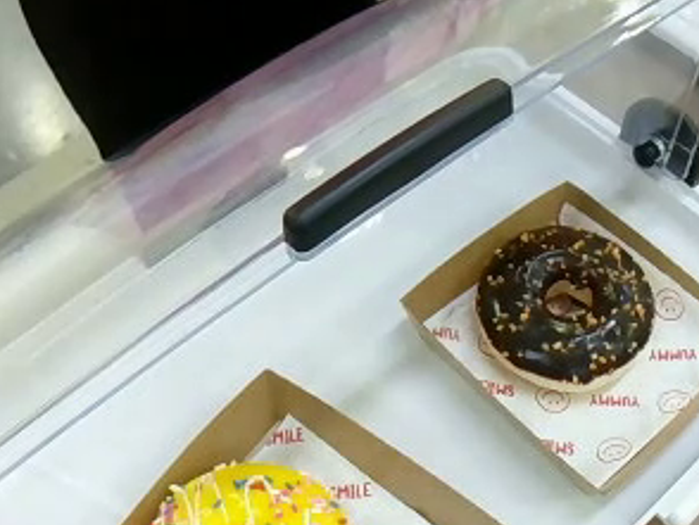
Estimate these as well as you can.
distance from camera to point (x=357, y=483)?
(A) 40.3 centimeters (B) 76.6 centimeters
(A)
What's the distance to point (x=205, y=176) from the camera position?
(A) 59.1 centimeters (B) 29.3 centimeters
(B)
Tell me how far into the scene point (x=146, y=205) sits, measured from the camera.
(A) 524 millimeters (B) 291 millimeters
(B)
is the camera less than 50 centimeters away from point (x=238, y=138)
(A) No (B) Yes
(B)
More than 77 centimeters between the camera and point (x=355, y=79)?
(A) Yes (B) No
(B)
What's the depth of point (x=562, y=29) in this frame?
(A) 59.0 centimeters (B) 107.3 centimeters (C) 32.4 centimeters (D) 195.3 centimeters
(C)
